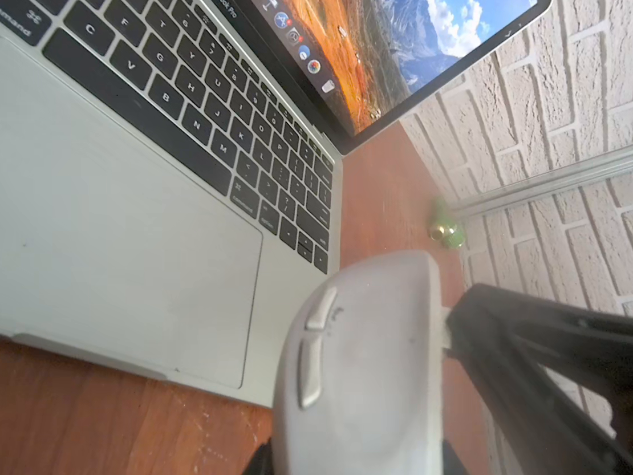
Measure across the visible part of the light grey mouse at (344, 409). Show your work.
Real size ≈ 3.3 cm
Edge pixels: (273, 409), (442, 409)
Size in the image = 442 - 273 = 169 px
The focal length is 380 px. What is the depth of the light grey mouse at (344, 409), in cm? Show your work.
Depth = focal length · real size / size in the image = 380 · 3.3 / 169 = 7.4 cm
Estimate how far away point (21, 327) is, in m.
0.122
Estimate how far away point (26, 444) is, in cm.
12.0
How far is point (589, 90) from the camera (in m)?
0.616
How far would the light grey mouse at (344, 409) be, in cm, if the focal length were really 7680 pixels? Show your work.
Depth = focal length · real size / size in the image = 7680 · 3.3 / 169 = 150.0 cm
